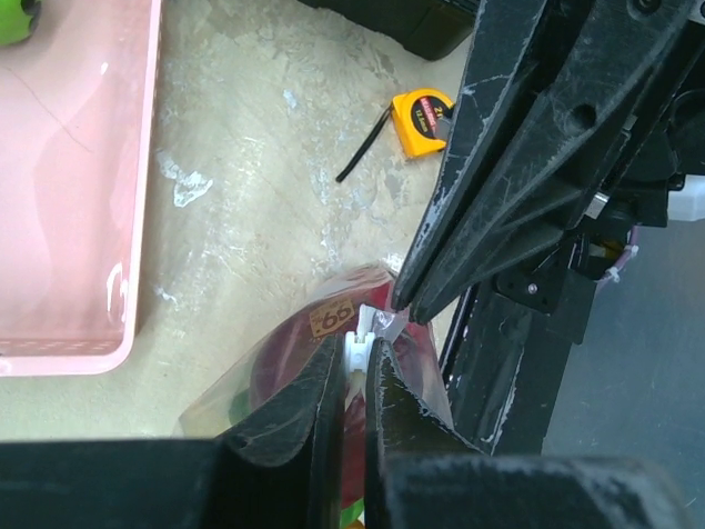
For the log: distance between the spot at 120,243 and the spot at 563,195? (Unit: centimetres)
Approximately 31.1 centimetres.
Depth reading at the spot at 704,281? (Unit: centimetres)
Approximately 51.1 centimetres.
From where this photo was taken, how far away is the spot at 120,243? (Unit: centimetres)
Approximately 36.0 centimetres.
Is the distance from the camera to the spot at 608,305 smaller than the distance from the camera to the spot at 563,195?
No.
